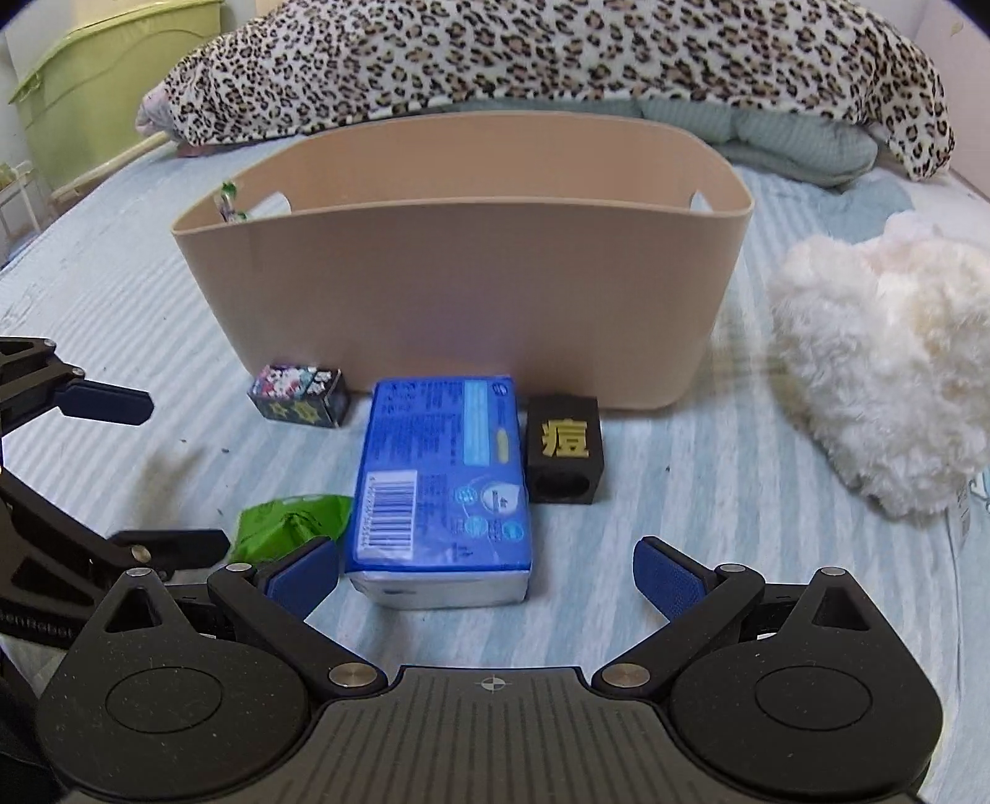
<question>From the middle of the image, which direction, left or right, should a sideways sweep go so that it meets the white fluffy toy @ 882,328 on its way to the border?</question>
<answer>right</answer>
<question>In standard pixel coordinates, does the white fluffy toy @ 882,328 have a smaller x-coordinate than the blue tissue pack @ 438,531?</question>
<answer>no</answer>
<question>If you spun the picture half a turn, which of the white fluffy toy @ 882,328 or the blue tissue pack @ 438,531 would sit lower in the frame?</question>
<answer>the white fluffy toy</answer>
